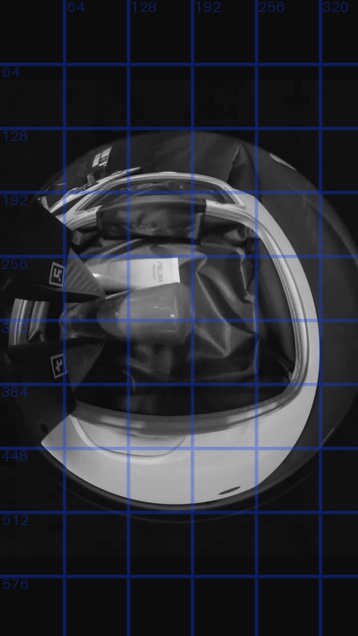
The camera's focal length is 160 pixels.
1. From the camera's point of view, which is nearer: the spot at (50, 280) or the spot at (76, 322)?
The spot at (50, 280).
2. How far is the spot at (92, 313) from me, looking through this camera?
0.111m.
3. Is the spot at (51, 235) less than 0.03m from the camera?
Nope.
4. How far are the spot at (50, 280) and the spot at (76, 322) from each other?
0.062m.
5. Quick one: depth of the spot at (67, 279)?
0.080m.
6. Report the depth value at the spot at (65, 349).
0.079m.
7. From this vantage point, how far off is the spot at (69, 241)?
0.072m.
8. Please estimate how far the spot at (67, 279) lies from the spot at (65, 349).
0.042m.
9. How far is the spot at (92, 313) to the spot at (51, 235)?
0.068m.
